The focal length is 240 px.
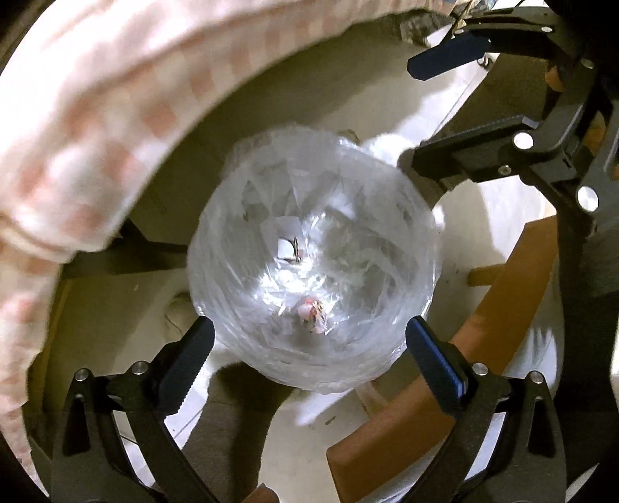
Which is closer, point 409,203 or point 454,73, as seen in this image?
point 409,203

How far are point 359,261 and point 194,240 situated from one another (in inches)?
8.97

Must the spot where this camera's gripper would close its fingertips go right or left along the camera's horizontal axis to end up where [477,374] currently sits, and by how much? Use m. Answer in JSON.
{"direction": "right", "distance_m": 0.058}

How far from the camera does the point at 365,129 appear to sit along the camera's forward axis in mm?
418

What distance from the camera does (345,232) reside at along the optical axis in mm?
338

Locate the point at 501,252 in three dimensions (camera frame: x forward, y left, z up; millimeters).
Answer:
(450, -479, -2)

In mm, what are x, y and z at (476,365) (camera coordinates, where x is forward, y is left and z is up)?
(63, -60, -41)

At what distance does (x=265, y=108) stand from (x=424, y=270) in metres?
0.39

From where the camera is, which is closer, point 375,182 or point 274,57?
point 274,57

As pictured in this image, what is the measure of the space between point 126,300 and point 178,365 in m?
0.37

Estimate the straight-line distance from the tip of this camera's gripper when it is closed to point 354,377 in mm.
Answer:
121

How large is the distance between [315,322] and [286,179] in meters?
0.19

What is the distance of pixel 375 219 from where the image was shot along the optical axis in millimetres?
313

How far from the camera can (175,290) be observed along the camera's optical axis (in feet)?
1.11

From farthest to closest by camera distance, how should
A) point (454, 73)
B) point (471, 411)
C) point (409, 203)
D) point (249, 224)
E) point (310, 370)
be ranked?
1. point (454, 73)
2. point (249, 224)
3. point (409, 203)
4. point (310, 370)
5. point (471, 411)

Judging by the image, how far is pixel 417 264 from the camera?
245 millimetres

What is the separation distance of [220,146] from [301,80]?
22.6cm

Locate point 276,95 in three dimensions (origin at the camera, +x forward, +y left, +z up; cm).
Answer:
(40.0, 6.4, 31.3)

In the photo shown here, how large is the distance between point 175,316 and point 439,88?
0.81 metres

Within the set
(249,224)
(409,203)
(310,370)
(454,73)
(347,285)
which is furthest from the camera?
(454,73)

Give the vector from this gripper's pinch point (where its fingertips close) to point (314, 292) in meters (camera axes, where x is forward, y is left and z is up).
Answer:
(0.195, -0.008, -0.021)

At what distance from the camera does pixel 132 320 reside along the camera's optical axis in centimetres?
32.2

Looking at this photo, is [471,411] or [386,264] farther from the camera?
[386,264]

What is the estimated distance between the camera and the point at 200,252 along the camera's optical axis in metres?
0.20

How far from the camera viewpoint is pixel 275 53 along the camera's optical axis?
73mm

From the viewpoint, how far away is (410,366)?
15.28 inches

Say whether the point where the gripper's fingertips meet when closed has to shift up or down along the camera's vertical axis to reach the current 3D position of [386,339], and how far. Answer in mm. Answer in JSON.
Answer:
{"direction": "down", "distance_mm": 57}
